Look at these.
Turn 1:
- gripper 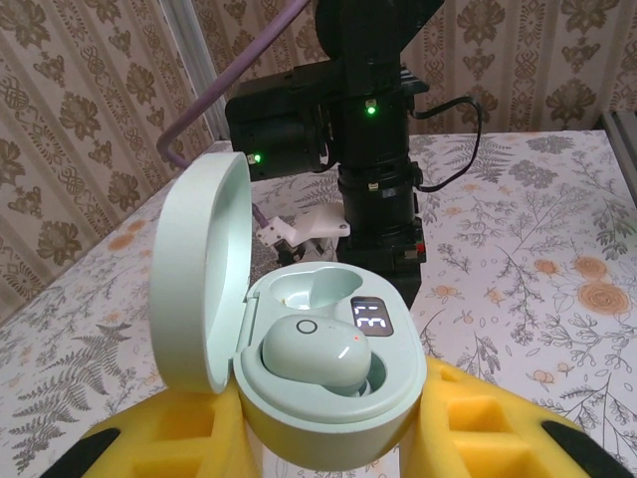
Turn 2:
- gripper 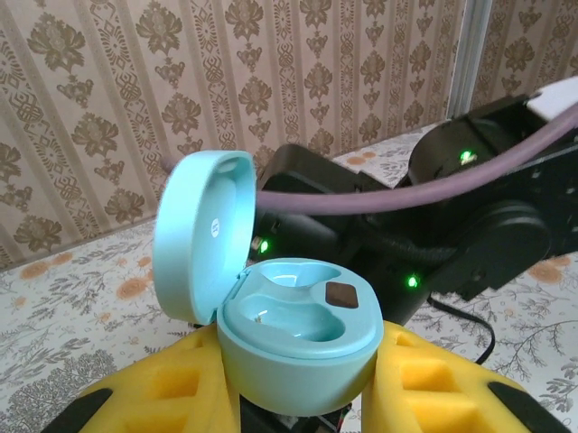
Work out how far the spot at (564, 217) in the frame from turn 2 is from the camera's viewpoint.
0.152 metres.

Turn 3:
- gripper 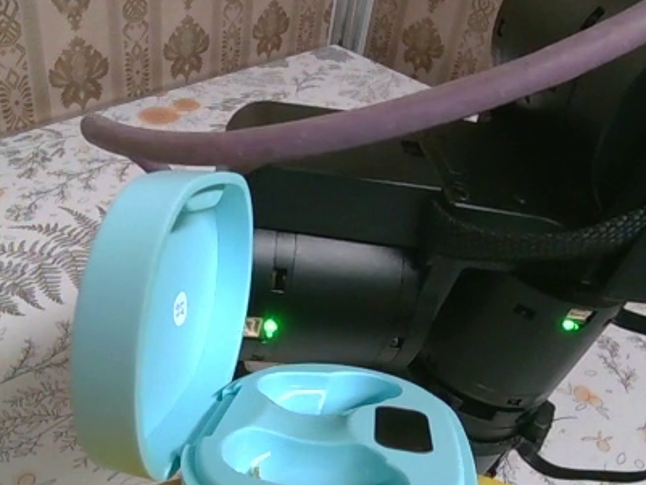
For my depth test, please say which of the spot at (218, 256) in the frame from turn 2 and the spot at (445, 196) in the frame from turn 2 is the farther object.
The spot at (445, 196) in the frame from turn 2, it's more distant.

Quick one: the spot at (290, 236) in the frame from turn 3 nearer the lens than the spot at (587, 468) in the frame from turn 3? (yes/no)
yes

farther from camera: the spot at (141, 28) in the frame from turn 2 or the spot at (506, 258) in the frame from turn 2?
It's the spot at (141, 28) in the frame from turn 2.

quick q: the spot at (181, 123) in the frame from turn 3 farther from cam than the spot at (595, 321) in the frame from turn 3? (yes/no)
yes

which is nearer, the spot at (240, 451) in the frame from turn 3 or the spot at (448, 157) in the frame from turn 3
The spot at (240, 451) in the frame from turn 3 is nearer the lens.

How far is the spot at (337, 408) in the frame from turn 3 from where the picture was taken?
About 0.109 metres from the camera.

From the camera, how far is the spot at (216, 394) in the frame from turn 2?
The depth is 0.062 metres.

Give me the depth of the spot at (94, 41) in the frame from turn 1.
About 0.606 metres from the camera.

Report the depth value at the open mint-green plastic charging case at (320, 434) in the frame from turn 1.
Around 0.064 metres.

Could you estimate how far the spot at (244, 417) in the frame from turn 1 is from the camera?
0.071 metres from the camera.

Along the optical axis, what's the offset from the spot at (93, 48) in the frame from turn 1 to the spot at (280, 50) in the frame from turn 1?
The spot at (280, 50) in the frame from turn 1 is farther by 0.126 metres.

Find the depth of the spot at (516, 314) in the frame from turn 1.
Estimated at 0.351 metres.

